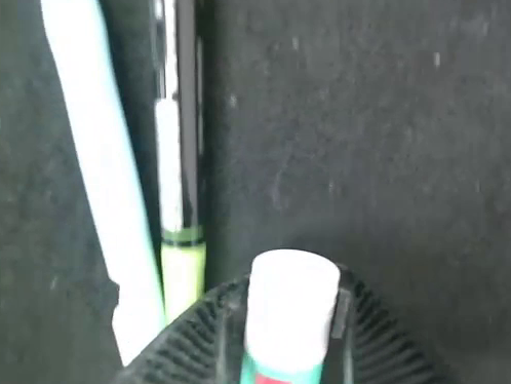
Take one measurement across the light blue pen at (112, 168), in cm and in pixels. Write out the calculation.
Real span ≈ 1.3 cm
Edges: (82, 176), (134, 164)
Apparent span = √((134 - 82)² + (176 - 164)²) = 53 px
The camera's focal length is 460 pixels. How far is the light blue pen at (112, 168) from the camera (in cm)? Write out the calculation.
Distance = focal length · real span / apparent span = 460 · 1.3 / 53 = 11.3 cm
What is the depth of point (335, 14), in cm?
10.6
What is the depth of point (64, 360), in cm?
13.6
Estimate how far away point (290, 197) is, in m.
0.12
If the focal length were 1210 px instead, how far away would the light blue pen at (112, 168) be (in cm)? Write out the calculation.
Distance = focal length · real span / apparent span = 1210 · 1.3 / 53 = 29.7 cm
